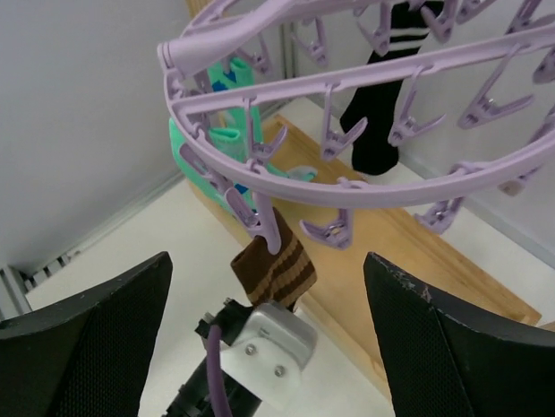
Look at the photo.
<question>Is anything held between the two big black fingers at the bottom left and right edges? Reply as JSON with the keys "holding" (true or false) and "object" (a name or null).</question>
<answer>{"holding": false, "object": null}</answer>
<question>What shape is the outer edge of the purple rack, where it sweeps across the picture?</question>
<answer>curved, with rounded ends</answer>
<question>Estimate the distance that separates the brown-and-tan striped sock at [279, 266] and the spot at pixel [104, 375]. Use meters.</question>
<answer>It's about 0.210 m.</answer>
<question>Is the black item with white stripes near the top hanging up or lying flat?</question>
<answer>hanging up</answer>
